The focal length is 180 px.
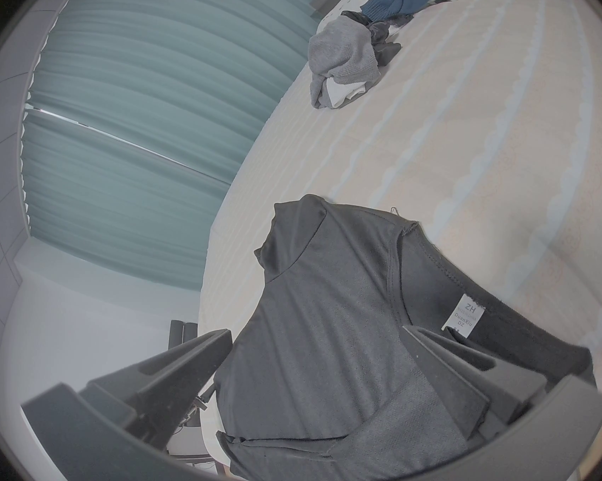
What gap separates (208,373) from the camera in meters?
0.068

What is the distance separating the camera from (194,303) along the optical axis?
225.3 centimetres

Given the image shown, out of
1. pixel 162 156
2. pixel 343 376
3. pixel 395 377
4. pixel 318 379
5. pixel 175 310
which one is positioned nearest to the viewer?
pixel 395 377

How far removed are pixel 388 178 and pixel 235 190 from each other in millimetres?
1043

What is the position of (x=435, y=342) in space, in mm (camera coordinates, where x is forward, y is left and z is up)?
(61, -58, -45)

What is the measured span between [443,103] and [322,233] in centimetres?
23.4

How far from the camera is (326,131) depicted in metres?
0.351

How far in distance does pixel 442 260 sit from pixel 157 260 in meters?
2.535

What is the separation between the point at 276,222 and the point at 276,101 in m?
1.318

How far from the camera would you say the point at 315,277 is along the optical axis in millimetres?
243

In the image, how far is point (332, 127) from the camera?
334 mm

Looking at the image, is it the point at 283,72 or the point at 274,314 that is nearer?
the point at 274,314

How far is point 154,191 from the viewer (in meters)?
1.387

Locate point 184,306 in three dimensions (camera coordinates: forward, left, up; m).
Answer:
(2.143, 1.565, -0.873)

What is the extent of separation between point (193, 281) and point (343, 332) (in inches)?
102.01

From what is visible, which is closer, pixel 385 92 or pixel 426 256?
pixel 426 256

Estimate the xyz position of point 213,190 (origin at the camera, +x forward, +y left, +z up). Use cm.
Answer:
(154.0, 78.9, 45.0)

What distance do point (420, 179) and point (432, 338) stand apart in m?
0.156

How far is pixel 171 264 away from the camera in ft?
6.450

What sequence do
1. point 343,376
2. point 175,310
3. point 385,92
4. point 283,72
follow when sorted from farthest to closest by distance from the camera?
1. point 175,310
2. point 283,72
3. point 385,92
4. point 343,376

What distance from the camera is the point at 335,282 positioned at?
0.213m

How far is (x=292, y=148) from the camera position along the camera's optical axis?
0.481 m

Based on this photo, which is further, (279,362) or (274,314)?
(274,314)
